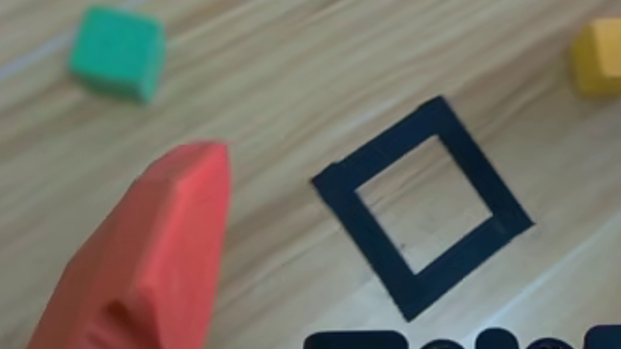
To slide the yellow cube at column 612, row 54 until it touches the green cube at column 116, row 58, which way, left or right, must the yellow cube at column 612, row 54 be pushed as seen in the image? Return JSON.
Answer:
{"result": "left"}
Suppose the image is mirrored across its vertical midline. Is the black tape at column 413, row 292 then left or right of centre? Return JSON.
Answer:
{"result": "left"}
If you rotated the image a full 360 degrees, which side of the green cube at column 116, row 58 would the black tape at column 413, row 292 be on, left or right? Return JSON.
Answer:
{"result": "right"}
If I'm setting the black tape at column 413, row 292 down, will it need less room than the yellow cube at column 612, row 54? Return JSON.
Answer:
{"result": "no"}
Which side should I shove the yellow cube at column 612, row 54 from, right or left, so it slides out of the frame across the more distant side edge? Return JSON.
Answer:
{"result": "right"}
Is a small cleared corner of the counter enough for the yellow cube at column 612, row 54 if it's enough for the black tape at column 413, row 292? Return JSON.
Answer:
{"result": "yes"}
